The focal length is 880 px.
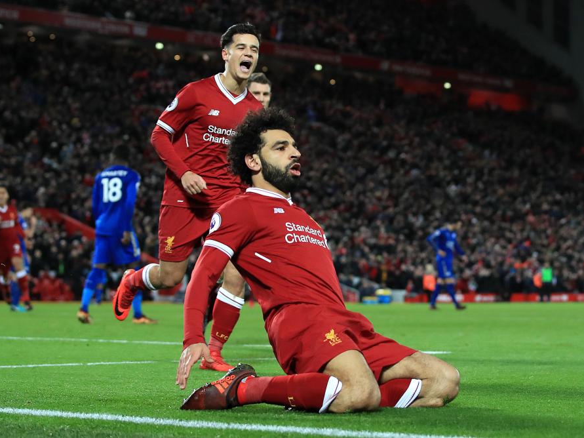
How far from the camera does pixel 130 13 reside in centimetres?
3542

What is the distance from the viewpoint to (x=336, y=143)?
122ft

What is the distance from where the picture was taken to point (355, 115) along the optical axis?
132ft

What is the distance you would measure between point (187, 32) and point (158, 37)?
1.26 metres

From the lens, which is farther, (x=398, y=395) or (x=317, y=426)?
(x=398, y=395)

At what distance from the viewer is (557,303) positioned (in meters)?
27.2

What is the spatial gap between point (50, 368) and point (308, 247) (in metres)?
2.75

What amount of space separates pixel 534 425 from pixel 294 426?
1.01 meters

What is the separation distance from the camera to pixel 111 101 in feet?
105

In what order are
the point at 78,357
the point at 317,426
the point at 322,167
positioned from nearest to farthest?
the point at 317,426, the point at 78,357, the point at 322,167

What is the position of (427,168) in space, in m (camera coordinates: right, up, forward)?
(5.90, 2.18, 38.11)

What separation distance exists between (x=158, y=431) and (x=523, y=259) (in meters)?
31.5

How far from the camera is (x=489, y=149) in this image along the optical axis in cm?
4215

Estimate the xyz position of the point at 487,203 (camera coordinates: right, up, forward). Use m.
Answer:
(8.22, 0.65, 36.93)

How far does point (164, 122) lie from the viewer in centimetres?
663

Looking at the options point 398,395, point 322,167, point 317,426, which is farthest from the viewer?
point 322,167

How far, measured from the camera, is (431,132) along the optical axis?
4167 cm

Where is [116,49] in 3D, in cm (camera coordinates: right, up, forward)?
(-737, 713, 3689)

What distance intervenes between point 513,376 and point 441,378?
206cm

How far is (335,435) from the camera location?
10.6ft

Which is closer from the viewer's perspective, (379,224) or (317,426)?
(317,426)

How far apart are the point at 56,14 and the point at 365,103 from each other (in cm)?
1556

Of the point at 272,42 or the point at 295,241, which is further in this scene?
the point at 272,42
